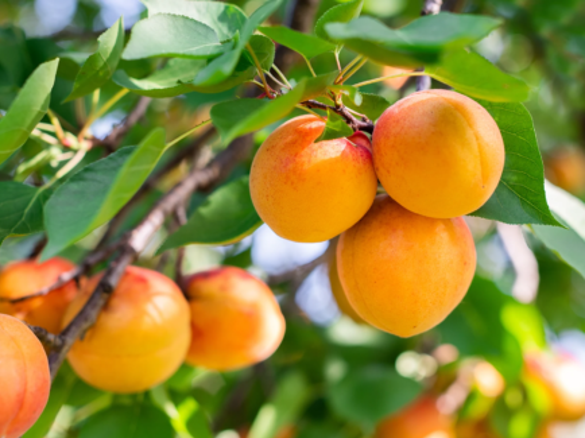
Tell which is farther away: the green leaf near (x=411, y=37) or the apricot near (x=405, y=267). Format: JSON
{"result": "apricot"}
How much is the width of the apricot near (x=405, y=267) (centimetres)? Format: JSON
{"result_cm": 5.0}
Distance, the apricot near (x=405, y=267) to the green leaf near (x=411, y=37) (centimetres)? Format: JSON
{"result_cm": 10.2}
